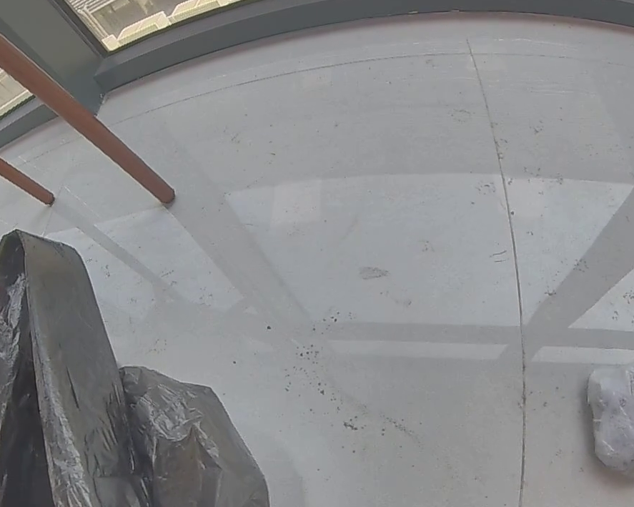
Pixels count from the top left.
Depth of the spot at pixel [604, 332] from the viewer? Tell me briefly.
The camera is separated from the spot at pixel [604, 332] by 34.1 cm.
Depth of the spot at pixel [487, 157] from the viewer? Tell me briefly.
The camera is separated from the spot at pixel [487, 157] by 48.5 cm.
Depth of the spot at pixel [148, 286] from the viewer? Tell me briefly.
The camera is separated from the spot at pixel [148, 286] by 49.8 cm.
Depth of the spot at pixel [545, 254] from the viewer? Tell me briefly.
The camera is separated from the spot at pixel [545, 254] by 40.1 cm.
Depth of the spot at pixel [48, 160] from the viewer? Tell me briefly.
The camera is separated from the spot at pixel [48, 160] by 77.5 cm.
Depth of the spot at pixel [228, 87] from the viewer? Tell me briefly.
The camera is separated from the spot at pixel [228, 87] by 69.8 cm.
